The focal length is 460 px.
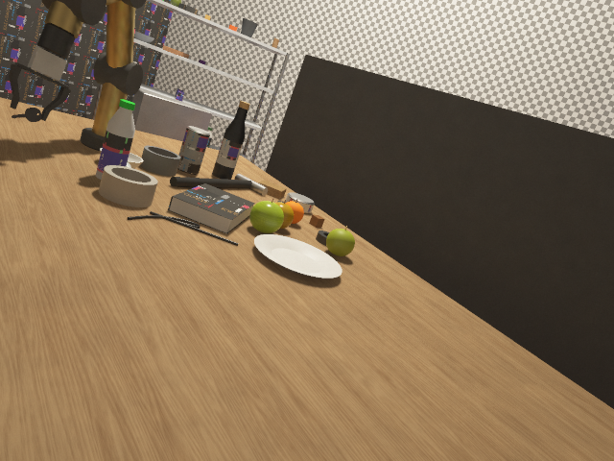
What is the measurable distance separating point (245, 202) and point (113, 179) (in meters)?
0.315

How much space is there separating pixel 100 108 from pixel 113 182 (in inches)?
15.64

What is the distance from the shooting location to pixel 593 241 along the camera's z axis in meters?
0.992

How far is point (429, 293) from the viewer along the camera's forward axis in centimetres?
105.5

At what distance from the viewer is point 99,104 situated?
3.823ft

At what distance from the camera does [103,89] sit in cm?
115.3

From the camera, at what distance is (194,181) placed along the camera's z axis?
1151 mm

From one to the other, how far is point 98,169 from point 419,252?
0.868 m

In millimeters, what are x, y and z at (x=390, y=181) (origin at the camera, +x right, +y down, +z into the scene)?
(262, -151, 1436)

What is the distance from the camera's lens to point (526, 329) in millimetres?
1080

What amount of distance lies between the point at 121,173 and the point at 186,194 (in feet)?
0.445

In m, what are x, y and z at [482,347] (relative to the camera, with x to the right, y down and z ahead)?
(0.329, 0.219, 0.864)

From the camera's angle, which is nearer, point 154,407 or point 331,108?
point 154,407

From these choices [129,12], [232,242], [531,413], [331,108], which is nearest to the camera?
[531,413]

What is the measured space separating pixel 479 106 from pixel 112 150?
3.029 ft

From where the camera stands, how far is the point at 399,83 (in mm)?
1449

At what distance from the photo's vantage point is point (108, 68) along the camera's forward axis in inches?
44.33

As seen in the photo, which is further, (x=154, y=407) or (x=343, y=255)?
(x=343, y=255)

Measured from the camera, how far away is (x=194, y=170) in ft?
4.216

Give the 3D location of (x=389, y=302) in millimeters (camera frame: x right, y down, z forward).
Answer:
(162, 142, 910)

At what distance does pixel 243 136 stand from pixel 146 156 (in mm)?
298

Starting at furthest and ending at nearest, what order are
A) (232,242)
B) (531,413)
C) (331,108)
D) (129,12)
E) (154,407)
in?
(331,108), (129,12), (232,242), (531,413), (154,407)
